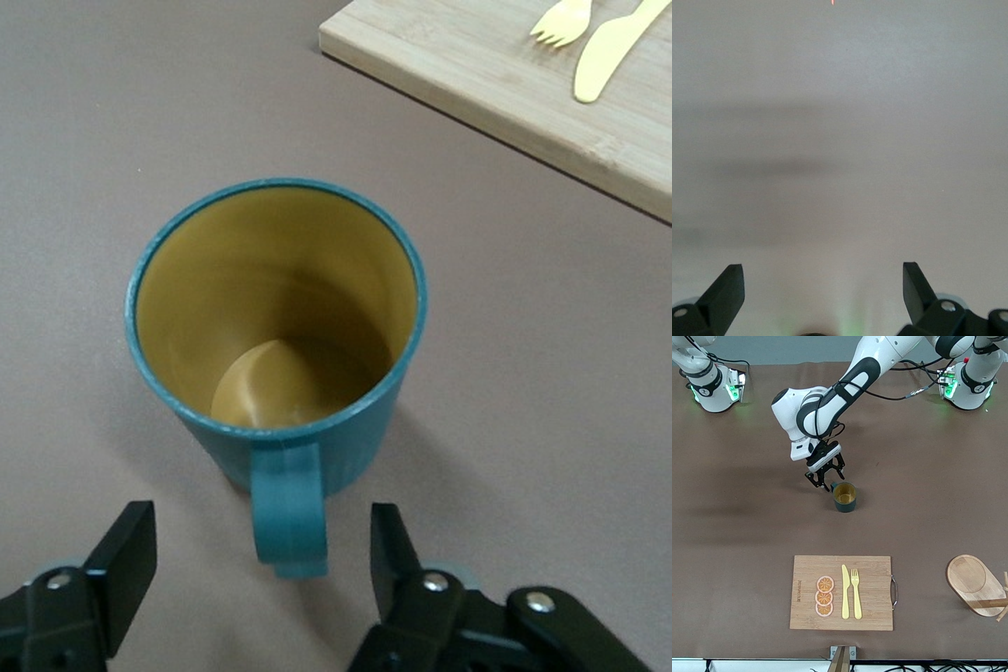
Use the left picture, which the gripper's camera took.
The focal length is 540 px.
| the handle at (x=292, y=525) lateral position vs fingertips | right 1 cm |
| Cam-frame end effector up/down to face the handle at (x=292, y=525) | up |
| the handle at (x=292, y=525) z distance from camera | 13 cm |
